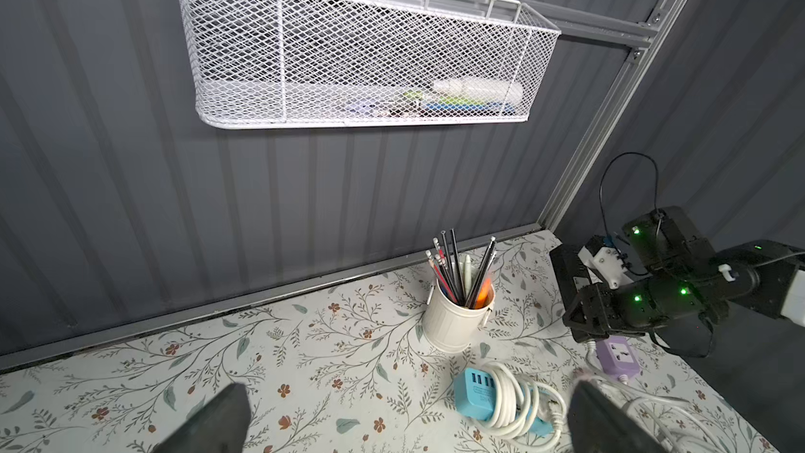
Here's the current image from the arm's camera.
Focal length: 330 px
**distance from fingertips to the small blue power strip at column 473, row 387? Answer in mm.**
402 millimetres.

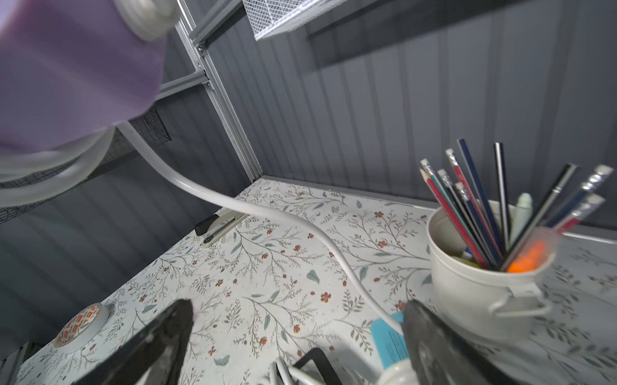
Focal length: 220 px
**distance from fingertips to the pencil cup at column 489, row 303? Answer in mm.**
197 millimetres.

